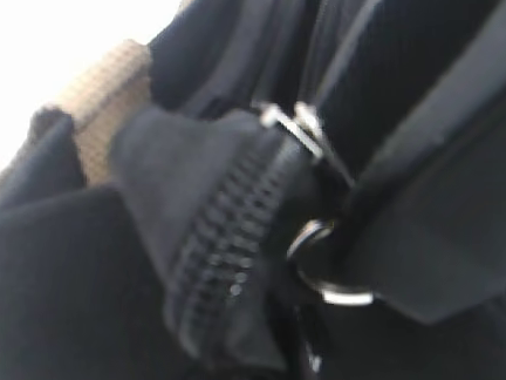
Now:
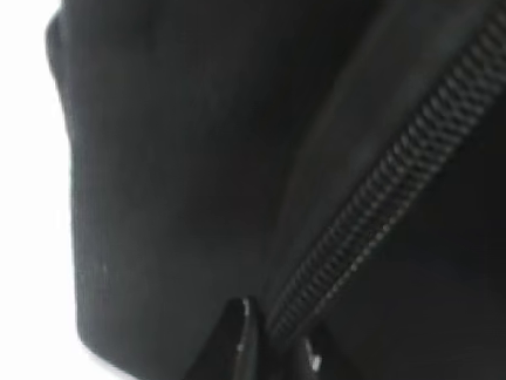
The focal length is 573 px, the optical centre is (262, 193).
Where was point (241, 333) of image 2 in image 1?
on the gripper
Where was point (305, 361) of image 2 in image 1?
on the gripper
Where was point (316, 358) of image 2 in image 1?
on the gripper
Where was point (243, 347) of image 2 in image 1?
on the gripper
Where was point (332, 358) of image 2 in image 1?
on the gripper
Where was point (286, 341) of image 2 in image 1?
on the gripper
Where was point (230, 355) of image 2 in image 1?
on the gripper
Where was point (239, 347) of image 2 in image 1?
on the gripper
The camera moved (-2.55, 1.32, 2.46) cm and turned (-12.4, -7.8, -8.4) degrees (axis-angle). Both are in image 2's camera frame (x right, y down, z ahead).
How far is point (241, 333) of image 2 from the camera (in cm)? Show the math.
Same point in image 1: it moves with the camera, so can't triangulate
Depth ≈ 10.0 cm
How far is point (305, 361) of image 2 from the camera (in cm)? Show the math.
Same point in image 1: it moves with the camera, so can't triangulate
Depth ≈ 9.2 cm
